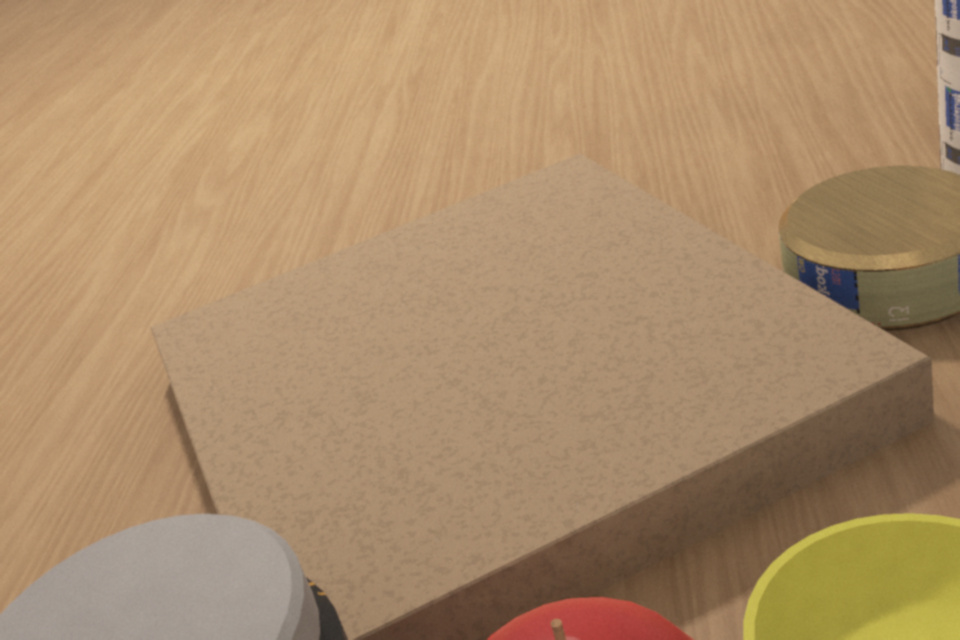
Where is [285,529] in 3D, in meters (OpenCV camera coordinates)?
(-0.067, 0.072, 0.388)

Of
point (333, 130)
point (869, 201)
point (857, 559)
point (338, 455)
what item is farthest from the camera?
point (333, 130)

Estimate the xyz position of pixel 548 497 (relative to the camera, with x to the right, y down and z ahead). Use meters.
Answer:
(0.022, 0.058, 0.370)

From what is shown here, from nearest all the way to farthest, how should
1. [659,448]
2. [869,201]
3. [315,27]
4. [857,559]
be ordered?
[857,559] → [659,448] → [869,201] → [315,27]

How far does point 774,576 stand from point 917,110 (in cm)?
37.5

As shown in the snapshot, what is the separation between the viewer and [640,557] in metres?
0.369

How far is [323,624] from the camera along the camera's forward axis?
0.813ft

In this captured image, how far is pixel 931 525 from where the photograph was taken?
1.084ft

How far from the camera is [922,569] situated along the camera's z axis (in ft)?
1.088

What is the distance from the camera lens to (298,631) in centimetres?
22.9

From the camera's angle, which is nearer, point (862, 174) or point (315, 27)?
point (862, 174)

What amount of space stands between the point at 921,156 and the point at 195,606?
457 mm

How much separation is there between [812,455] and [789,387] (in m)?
0.024

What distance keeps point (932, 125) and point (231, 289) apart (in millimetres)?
386

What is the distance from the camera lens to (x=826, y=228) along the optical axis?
0.461m

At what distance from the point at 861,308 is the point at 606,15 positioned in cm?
50.3

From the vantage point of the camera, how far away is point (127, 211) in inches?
30.34

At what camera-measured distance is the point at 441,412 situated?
16.77 inches

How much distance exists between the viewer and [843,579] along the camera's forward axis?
335 mm

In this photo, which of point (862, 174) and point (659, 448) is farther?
point (862, 174)

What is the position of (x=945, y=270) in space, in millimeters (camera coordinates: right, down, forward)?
(177, -19, 433)

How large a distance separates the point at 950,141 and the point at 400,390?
27.6cm

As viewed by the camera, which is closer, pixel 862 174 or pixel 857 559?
pixel 857 559
